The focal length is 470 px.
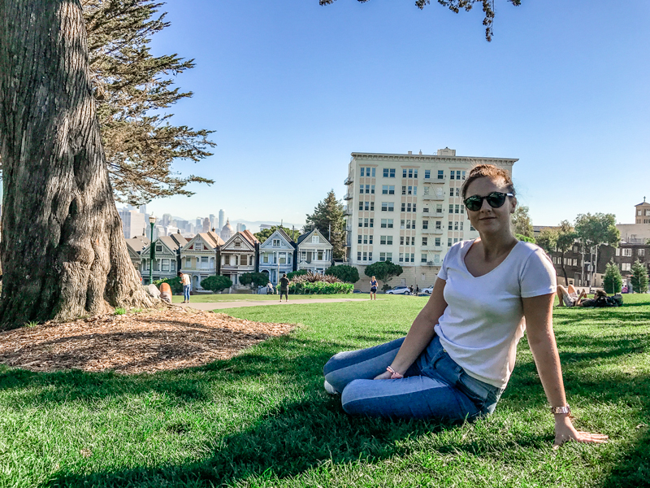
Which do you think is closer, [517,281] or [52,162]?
[517,281]

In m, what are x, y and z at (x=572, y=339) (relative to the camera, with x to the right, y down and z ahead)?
(3.55, 1.37, 6.69)

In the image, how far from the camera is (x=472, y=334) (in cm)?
265

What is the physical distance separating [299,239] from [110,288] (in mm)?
53159

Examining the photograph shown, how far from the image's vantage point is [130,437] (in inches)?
109

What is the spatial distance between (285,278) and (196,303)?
16.1 feet

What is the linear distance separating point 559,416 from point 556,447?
167mm

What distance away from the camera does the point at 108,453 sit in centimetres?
255

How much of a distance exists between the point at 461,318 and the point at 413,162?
61.2 metres

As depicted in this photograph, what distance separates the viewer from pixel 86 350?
5.50 metres

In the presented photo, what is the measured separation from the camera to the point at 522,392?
11.9ft

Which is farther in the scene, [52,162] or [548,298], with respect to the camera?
[52,162]

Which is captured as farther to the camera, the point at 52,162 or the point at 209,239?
the point at 209,239

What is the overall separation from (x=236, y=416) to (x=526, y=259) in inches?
80.7

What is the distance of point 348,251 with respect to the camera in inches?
2608

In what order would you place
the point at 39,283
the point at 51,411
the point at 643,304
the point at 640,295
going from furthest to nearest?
the point at 640,295
the point at 643,304
the point at 39,283
the point at 51,411

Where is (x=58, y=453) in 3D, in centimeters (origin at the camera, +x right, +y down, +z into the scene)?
(-145, 114, 254)

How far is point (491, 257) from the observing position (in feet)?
8.90

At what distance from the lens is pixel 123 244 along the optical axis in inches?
327

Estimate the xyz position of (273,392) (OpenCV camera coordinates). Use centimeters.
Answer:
(-41, 117, 367)

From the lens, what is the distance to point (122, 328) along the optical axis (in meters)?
6.70

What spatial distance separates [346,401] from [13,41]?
7.79m

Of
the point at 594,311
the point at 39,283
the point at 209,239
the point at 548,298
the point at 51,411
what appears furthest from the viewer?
the point at 209,239
